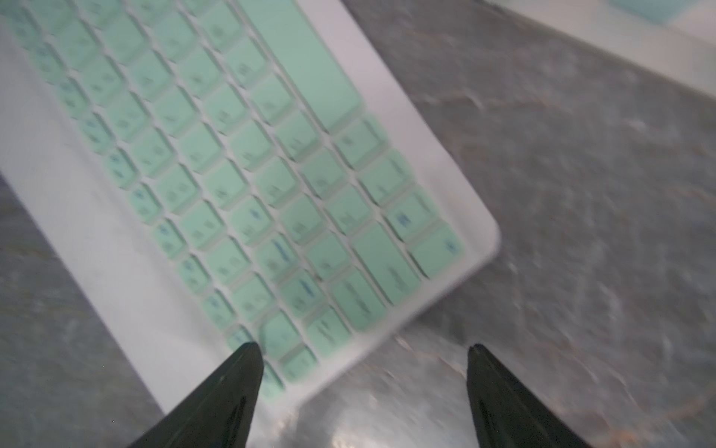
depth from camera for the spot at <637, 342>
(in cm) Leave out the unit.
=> 10
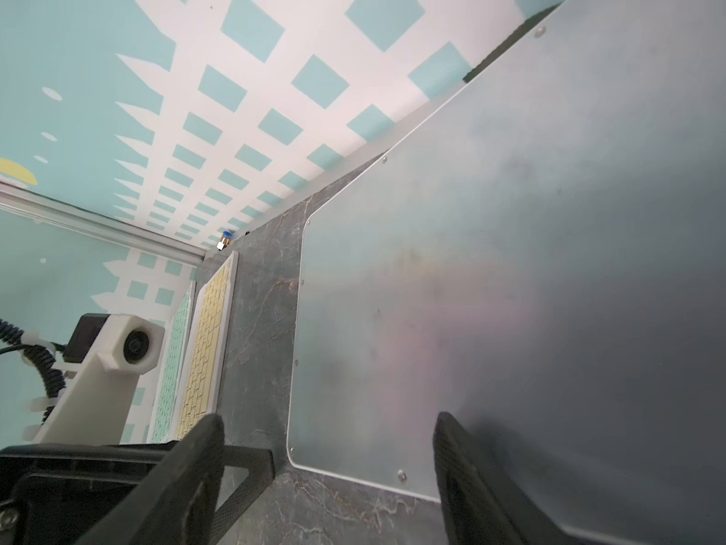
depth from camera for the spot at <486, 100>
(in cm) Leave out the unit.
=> 14
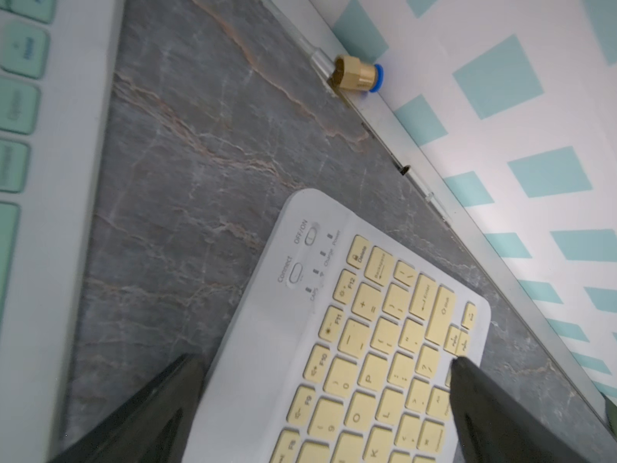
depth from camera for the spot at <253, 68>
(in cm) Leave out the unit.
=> 11
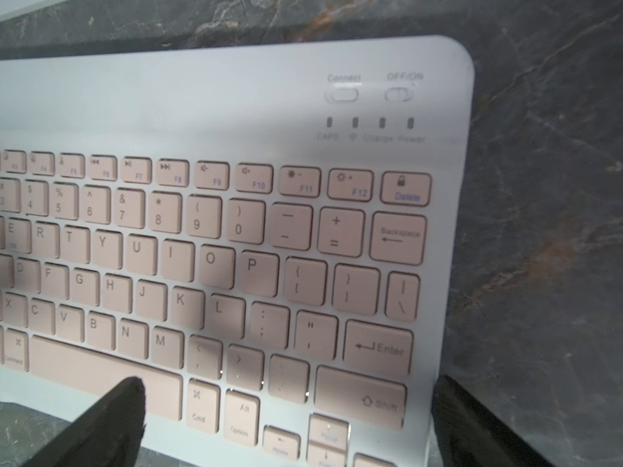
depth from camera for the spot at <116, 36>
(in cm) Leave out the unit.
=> 13
